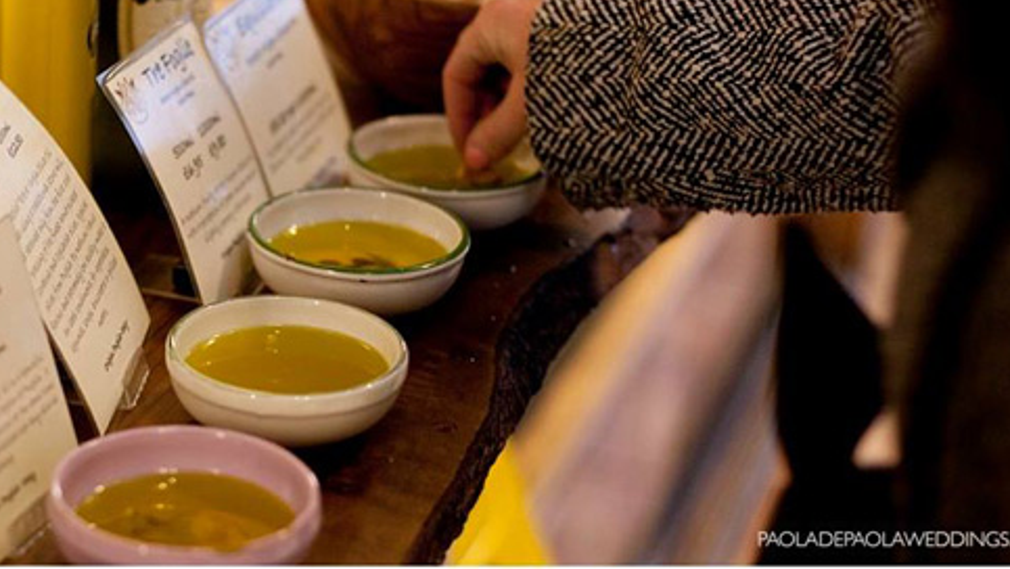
1. The white bowl of olive oil located at (287, 367) from the wooden bowl located at (402, 17), distance? Roughly is fine.
~380mm.
2. what length is the white bowl of olive oil located at (287, 367)
Roughly is fine.
~105mm.
3. Looking at this photo, what's the depth of the white bowl of olive oil located at (287, 367)? Roughly is fine.
~1072mm.
